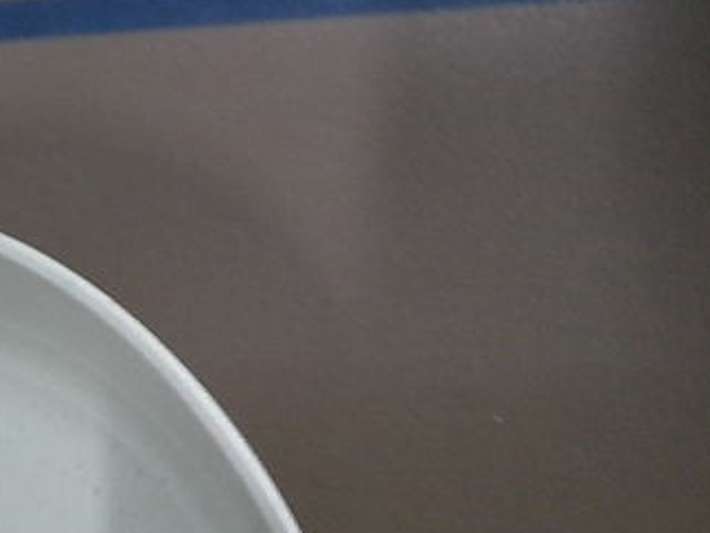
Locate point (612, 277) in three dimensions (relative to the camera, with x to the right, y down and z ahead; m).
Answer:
(0.052, 0.002, 0.210)

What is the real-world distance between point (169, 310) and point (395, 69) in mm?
73

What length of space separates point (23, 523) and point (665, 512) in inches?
5.08

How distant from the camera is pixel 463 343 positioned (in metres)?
0.214

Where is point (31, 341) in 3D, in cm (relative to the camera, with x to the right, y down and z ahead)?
(-6.7, 1.5, 20.5)

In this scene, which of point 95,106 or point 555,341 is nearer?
point 555,341

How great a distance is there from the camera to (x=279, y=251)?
0.728 feet

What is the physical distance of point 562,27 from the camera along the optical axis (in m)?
0.216

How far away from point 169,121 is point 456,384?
8.7cm

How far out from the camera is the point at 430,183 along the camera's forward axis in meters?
0.218

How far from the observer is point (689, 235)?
208 millimetres

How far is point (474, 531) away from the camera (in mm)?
210

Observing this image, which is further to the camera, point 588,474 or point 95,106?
point 95,106

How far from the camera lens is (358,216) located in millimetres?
220

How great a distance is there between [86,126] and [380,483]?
0.105m

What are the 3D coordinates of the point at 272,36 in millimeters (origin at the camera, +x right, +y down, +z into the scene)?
(-18, -51, 227)

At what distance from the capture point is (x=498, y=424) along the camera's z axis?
0.692 feet

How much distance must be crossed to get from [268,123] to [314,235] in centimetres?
2.7

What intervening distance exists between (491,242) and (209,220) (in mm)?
62

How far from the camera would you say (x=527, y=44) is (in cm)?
21.7
